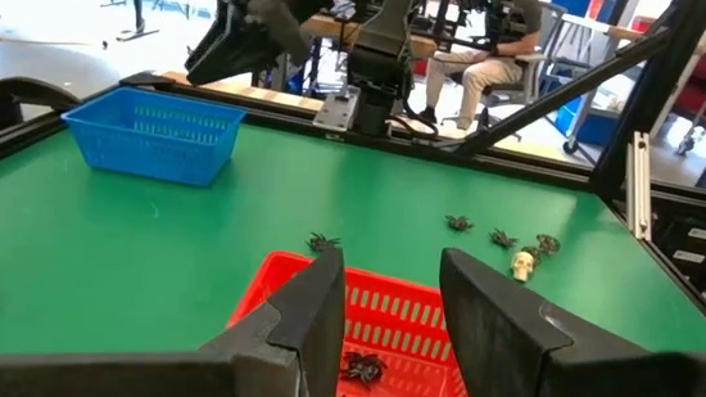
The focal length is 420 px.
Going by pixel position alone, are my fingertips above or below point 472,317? Above.
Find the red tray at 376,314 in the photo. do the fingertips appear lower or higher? Higher.
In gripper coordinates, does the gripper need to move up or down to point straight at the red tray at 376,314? Down.
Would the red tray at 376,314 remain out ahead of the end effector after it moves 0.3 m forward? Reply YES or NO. NO.
